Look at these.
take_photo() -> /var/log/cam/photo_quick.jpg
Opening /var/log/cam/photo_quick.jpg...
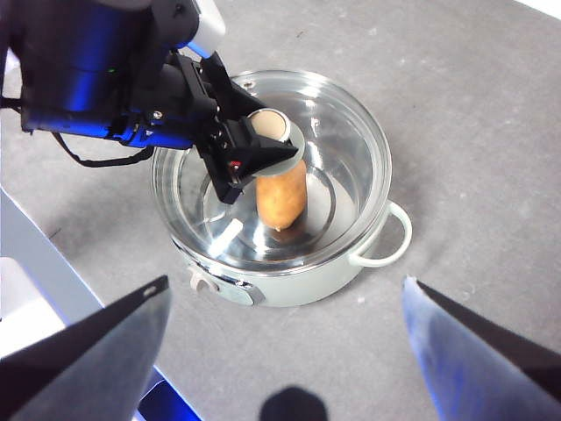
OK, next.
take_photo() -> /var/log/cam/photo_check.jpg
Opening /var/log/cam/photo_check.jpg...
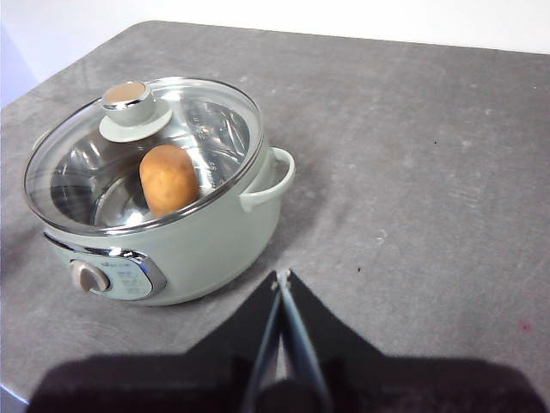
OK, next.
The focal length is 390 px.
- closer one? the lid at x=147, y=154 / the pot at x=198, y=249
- The pot.
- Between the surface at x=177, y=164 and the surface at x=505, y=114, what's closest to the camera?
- The surface at x=177, y=164.
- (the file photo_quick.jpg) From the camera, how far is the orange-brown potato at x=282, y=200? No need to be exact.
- About 17 inches.
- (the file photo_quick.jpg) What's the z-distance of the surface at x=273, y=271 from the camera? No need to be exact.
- About 14 inches.
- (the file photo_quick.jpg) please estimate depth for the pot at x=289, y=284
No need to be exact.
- About 15 inches.
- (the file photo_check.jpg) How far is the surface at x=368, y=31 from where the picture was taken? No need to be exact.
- About 31 inches.
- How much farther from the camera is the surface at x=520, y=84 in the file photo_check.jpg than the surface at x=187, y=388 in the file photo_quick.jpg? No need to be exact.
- 6 inches.
